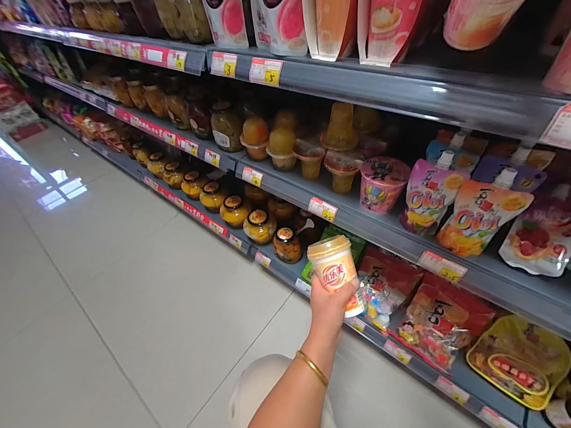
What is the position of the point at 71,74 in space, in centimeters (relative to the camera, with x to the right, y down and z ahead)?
(-150.9, -98.2, 170.8)

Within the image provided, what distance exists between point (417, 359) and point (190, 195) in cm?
110.5

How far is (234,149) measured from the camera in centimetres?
77.0

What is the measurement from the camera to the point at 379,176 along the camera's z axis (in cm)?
48.1

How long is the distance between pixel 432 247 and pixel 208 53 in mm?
623

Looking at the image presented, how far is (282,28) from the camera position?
399mm

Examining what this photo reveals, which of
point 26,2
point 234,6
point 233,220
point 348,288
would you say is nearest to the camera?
point 348,288

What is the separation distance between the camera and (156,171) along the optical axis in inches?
55.47

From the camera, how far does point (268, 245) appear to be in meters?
0.95

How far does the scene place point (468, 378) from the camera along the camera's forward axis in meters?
0.65

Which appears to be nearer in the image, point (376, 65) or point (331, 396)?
point (376, 65)

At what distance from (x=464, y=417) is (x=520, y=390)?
216 mm

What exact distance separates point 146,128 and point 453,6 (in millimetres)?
1105

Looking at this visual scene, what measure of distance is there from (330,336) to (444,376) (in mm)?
498

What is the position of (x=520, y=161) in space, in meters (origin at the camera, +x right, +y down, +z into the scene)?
(0.370, -0.083, 0.382)

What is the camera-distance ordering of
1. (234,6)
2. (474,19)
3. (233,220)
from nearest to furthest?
(474,19) → (234,6) → (233,220)

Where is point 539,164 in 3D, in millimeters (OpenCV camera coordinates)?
(442, -86, 422)

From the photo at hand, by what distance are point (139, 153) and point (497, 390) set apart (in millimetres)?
1944

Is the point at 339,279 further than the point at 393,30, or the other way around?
the point at 339,279

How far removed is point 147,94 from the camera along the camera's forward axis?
0.98 meters

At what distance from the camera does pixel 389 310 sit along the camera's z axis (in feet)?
2.39

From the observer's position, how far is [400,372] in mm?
779

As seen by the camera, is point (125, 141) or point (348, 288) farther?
point (125, 141)
